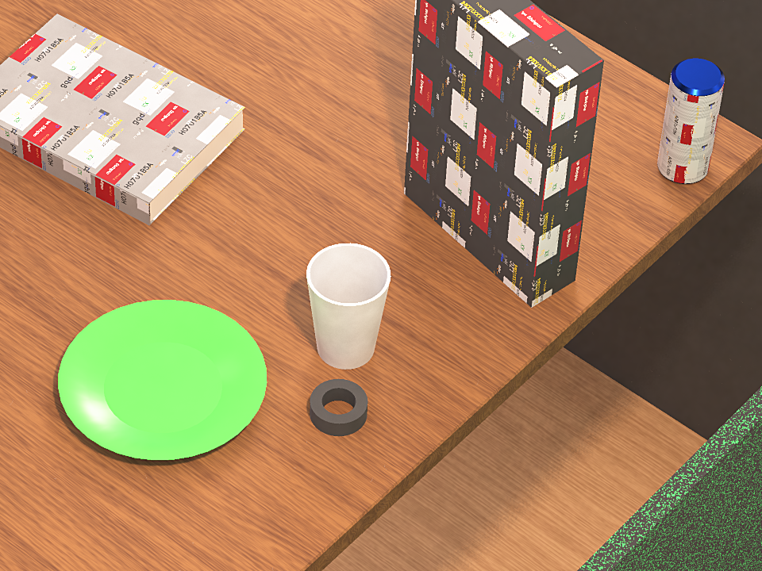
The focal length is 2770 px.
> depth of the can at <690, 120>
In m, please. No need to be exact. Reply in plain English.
The camera depth at the can at <690, 120> is 2.8 m.
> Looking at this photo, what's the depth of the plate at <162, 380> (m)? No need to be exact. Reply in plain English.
The plate at <162, 380> is at a depth of 2.6 m.
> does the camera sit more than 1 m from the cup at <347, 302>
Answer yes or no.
yes
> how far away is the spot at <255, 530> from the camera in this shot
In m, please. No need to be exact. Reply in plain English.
The spot at <255, 530> is at a depth of 2.5 m.
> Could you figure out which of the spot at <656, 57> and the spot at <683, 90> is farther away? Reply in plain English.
Comparing the spot at <656, 57> with the spot at <683, 90>, the object at greater depth is the spot at <656, 57>.
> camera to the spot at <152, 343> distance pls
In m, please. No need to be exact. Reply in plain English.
The spot at <152, 343> has a depth from the camera of 2.7 m.
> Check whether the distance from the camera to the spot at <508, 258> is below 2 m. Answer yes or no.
no
